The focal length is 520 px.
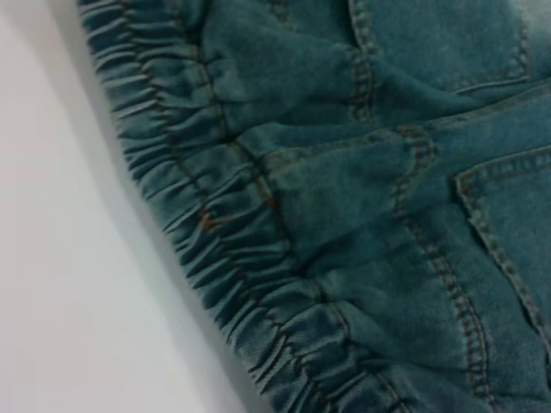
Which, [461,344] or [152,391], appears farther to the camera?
[461,344]

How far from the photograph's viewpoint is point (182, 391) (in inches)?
7.23

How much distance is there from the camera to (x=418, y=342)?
21.7 centimetres

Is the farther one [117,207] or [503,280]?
[503,280]

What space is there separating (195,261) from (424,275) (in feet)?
0.332

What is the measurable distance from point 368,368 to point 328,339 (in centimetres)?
2.1

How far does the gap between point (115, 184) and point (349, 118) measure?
103mm

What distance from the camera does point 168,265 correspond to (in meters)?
0.196

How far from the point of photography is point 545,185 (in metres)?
0.275

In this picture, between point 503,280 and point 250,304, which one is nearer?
point 250,304

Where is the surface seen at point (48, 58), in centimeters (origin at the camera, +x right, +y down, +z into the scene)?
(-8.5, -5.8, 20.4)

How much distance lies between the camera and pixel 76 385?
172mm

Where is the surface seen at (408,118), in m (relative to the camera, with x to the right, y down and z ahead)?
(0.066, -0.043, 0.249)

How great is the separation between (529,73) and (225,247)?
21.4cm

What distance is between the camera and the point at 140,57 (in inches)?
8.12

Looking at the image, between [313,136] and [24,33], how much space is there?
12.0 centimetres

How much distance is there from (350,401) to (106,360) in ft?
0.294

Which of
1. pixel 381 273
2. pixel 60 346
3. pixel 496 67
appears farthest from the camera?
pixel 496 67

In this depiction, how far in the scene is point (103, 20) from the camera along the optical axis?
205mm

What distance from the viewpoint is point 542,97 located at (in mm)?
249

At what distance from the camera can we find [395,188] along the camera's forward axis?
0.232 m

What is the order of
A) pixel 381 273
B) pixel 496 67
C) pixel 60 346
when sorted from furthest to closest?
pixel 496 67
pixel 381 273
pixel 60 346

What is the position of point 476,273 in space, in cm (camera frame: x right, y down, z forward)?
(9.3, 2.9, 23.9)
